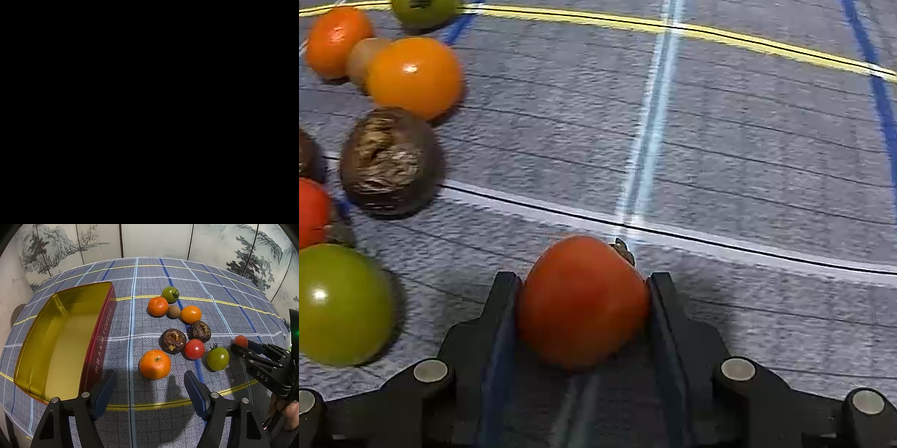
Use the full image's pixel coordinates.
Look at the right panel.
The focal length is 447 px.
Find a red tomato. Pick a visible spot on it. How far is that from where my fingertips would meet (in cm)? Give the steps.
Where the fingertips would meet: pixel (585, 294), depth ≈ 12.9 cm
Red tomato: pixel (583, 303), depth ≈ 9.9 cm
Forward = object depth - fingertip depth = 9.9 - 12.9 = -3.0 cm
Right of the fingertips ≈ -0.1 cm
Down from the fingertips ≈ -0.6 cm
Distance = √(forward² + right² + down²) = √((-3.0)² + (-0.1)² + (-0.6)²) = 3.1 cm
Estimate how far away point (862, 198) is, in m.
0.141
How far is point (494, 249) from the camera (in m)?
0.139
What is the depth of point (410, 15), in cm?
20.0
